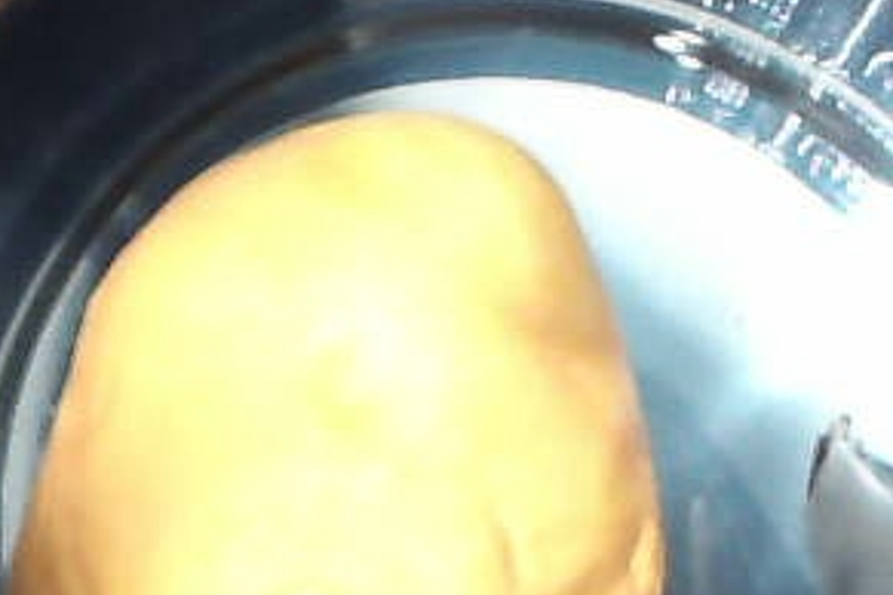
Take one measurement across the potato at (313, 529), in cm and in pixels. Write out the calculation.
Real size ≈ 5.2 cm
Edge pixels: (26, 529), (658, 529)
Size in pixels = 658 - 26 = 632 px
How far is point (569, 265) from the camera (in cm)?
12.1
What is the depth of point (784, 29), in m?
0.175
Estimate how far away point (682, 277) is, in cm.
18.2
